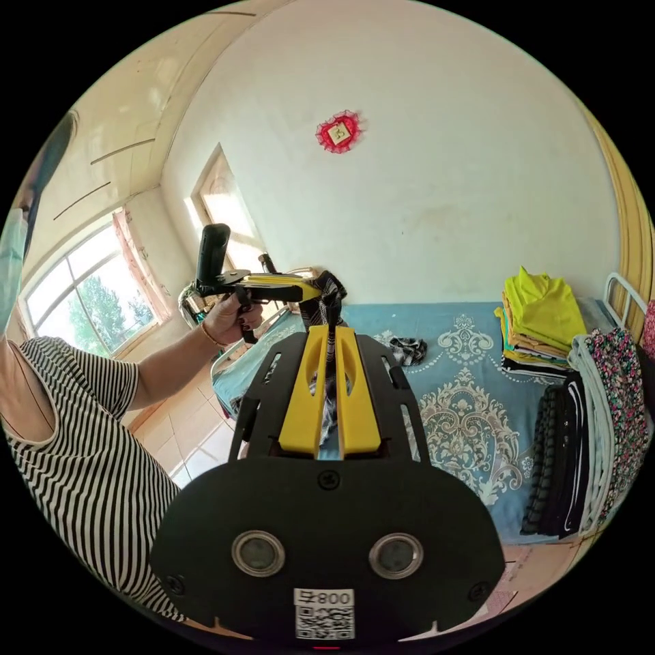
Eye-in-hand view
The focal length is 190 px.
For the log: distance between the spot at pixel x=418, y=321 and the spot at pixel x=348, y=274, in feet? It comes to 2.2ft.
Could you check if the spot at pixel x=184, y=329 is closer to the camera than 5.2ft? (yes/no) no
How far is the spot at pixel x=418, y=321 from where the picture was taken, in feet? 3.6ft, roughly.
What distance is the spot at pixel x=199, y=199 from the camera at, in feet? About 6.9ft.
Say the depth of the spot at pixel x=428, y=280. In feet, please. The camera is 3.7ft from the spot at pixel x=428, y=280.
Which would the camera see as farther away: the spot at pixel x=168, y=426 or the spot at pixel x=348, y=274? It's the spot at pixel x=168, y=426.
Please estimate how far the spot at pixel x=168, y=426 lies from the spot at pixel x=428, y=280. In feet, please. Somewhere around 12.4ft.
